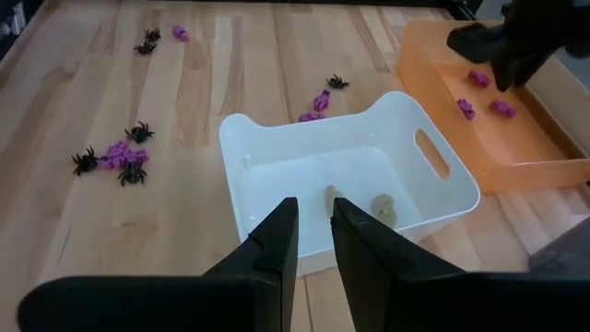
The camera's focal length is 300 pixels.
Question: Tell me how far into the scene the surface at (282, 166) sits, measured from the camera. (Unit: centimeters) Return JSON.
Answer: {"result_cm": 32.9}

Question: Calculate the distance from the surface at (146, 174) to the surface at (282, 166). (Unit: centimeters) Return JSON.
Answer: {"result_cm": 14.3}

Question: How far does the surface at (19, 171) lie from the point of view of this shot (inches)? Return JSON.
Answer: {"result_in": 11.9}

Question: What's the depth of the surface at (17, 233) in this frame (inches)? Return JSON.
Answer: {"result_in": 10.4}

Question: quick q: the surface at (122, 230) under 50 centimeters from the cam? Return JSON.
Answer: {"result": true}

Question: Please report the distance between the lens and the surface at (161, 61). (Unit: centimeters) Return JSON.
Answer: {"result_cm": 42.2}

